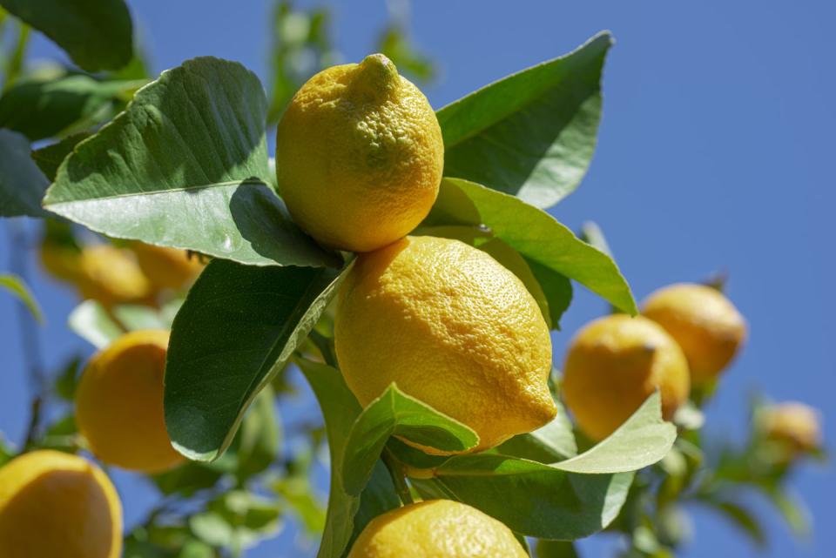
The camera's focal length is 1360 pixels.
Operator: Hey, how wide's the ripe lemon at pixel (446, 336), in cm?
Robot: 6.3cm
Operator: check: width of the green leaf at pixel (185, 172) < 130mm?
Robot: yes
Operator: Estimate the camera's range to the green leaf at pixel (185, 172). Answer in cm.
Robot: 42.5cm
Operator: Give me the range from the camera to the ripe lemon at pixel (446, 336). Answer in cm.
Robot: 43.1cm
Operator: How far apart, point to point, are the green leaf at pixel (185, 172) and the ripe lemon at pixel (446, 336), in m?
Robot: 0.096m
